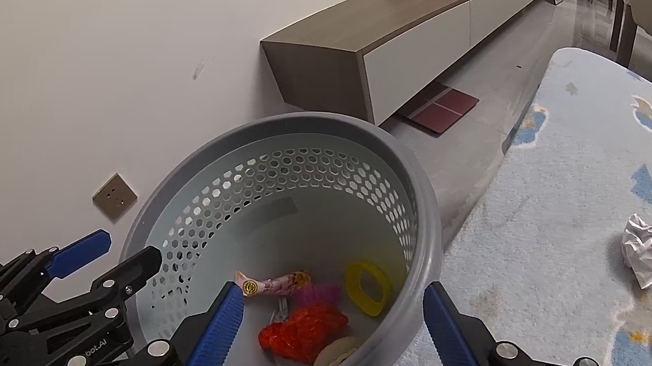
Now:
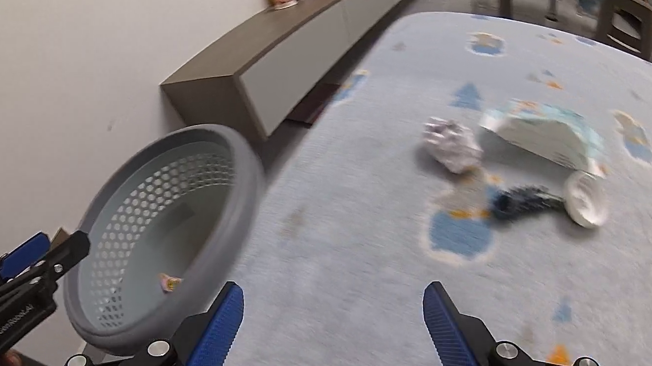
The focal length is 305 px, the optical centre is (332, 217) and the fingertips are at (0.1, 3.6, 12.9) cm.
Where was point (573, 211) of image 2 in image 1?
out of view
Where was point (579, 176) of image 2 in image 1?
out of view
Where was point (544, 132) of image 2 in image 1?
out of view
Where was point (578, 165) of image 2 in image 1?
out of view
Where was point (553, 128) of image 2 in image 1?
out of view
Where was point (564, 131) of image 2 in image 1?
out of view
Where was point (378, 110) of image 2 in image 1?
[568, 172]
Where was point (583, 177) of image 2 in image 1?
out of view
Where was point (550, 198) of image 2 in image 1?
out of view
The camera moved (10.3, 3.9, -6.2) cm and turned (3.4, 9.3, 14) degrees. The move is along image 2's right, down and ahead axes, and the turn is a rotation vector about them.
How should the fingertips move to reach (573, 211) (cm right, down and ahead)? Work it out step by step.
Match in image 1: out of view, so can't triangulate
Estimated depth ≈ 16.7 cm
Right of the camera ≈ 17.1 cm
Down from the camera ≈ -0.4 cm
From the fingertips = (right, down, depth) − fingertips = (17.1, -0.4, 16.7) − (0.1, 3.6, 12.9) = (17.0, -4.0, 3.8) cm
Is that point where the fingertips would close? no
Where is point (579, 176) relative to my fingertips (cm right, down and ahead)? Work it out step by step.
Match in image 1: out of view, so can't triangulate
Estimated depth ≈ 16.8 cm
Right of the camera ≈ 18.1 cm
Down from the camera ≈ -3.0 cm
From the fingertips = (right, down, depth) − fingertips = (18.1, -3.0, 16.8) − (0.1, 3.6, 12.9) = (18.0, -6.6, 3.9) cm
Is that point where the fingertips would close? no
